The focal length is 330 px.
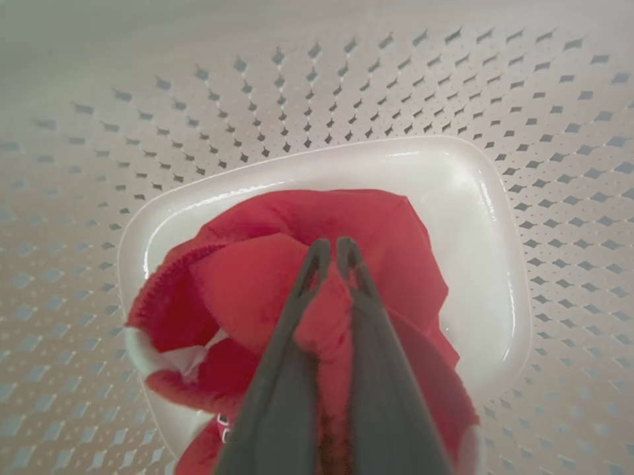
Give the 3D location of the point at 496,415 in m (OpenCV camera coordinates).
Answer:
(0.120, 0.120, 0.210)

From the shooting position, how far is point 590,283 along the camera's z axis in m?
0.177

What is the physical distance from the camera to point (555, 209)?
188mm

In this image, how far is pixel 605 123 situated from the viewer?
0.138 meters

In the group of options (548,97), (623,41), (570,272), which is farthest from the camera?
(570,272)

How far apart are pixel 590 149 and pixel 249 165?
0.611 ft

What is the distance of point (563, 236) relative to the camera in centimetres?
18.8

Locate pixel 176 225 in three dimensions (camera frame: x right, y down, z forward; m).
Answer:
(-0.091, -0.007, 0.219)

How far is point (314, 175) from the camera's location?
0.220 meters

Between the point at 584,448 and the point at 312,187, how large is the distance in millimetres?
218

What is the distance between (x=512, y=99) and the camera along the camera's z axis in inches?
6.04

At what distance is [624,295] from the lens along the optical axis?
0.159 meters

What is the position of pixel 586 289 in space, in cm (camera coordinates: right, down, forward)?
(16.0, 3.2, 18.1)

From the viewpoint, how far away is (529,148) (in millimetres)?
182

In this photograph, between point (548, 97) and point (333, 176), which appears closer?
point (548, 97)

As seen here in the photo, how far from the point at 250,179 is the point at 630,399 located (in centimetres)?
24.8

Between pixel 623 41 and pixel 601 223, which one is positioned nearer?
pixel 623 41

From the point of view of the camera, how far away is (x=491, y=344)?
23.7cm

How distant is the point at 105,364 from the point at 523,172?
10.41 inches

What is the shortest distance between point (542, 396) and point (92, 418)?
25.8cm

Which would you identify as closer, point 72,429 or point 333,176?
point 72,429

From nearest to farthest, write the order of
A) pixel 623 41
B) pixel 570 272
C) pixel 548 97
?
pixel 623 41, pixel 548 97, pixel 570 272

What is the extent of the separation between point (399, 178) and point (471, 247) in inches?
3.03
